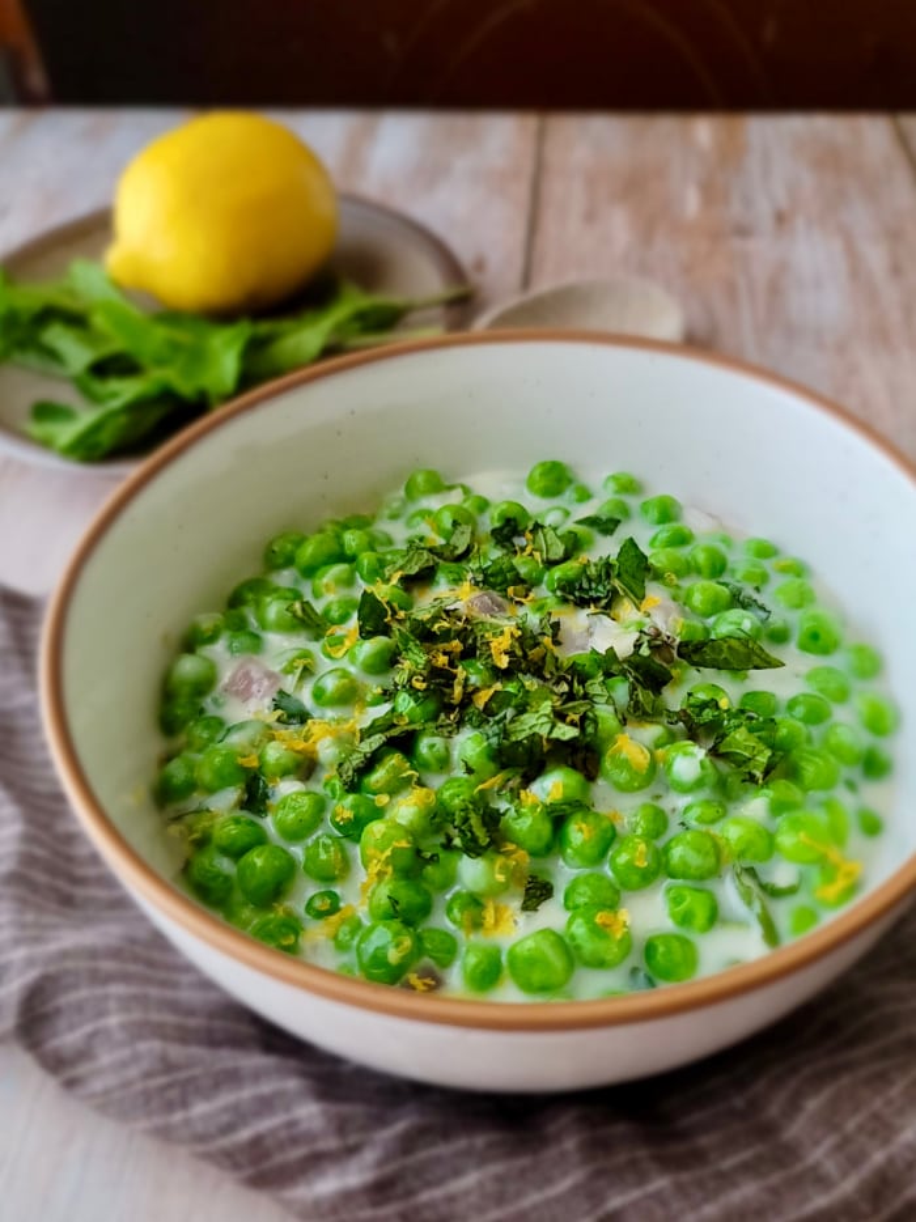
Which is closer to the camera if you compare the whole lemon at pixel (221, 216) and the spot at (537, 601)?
spot at (537, 601)
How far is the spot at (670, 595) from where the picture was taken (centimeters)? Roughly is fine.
47
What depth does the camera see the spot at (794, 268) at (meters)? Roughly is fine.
0.65
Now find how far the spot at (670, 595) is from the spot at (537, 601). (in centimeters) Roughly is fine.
3
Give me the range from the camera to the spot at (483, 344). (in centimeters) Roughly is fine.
49
